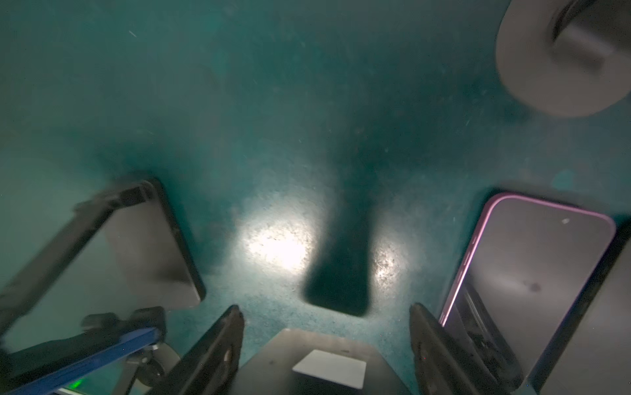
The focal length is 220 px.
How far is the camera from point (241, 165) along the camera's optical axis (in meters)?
0.173

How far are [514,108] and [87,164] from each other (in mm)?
337

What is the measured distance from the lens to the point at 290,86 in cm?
15.3

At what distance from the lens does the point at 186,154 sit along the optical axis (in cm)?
18.0

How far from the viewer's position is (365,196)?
0.161 meters

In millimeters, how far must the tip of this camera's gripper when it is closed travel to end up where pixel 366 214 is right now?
84

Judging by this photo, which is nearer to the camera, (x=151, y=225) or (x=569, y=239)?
(x=569, y=239)

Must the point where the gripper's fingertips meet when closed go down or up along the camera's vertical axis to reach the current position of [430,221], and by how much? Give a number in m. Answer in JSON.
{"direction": "up", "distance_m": 0.030}

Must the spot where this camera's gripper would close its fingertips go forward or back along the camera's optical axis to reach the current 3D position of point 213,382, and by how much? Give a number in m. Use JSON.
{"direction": "back", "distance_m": 0.018}

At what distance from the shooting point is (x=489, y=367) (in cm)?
17.5

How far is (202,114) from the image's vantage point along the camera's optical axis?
6.65 inches

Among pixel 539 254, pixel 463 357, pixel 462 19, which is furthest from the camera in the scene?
pixel 539 254

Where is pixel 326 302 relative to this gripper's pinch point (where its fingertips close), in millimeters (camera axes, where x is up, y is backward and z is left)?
(-38, -95, -3)

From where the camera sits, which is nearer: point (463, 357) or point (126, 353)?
point (463, 357)

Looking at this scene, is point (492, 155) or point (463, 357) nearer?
point (463, 357)

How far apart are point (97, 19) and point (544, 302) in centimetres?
37.9

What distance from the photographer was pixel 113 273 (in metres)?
0.228

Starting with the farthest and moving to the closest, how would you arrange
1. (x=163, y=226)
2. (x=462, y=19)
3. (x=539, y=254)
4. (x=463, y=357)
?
(x=163, y=226), (x=539, y=254), (x=462, y=19), (x=463, y=357)

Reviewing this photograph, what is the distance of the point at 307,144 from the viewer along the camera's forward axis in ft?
0.525

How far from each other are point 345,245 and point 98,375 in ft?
1.157

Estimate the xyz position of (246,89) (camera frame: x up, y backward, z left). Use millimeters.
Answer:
(68, -158, 55)

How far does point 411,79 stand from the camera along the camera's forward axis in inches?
5.47

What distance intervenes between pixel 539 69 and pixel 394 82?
7.9 cm

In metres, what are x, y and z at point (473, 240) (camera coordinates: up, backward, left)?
(-0.032, -0.154, -0.103)

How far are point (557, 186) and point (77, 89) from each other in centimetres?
36.3

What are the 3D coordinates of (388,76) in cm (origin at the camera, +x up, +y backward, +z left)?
(6.8, -14.1, -4.1)

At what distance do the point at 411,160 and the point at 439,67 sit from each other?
54 mm
